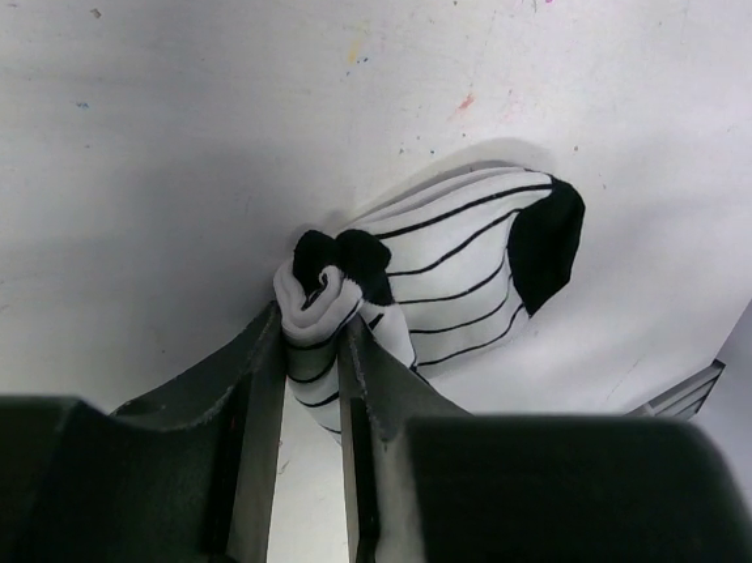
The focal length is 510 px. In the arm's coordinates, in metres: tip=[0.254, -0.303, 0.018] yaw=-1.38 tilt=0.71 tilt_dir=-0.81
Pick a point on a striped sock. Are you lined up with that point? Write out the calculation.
Striped sock: pixel (466, 264)
Spot straight below the gripper: (295, 298)
Gap right in the picture: about 0.058 m
Gap up in the picture: about 0.000 m
Picture right, in the arm's axes = (cos(yaw), sin(yaw)) = (cos(-1.38), sin(-1.38)) = (0.190, -0.982)
Picture up, in the arm's axes = (-sin(yaw), cos(yaw)) = (0.982, 0.190)
Move = gap right * picture right + gap up * picture up = 0.058 * (0.190, -0.982) + 0.000 * (0.982, 0.190) = (0.011, -0.057) m
Goal = tip + move = (0.254, -0.303) + (0.011, -0.057) = (0.265, -0.360) m
Distance to move = sqrt(0.011^2 + (-0.057)^2) = 0.058 m
Lined up (within 0.02 m)? 0.058 >= 0.02, so no
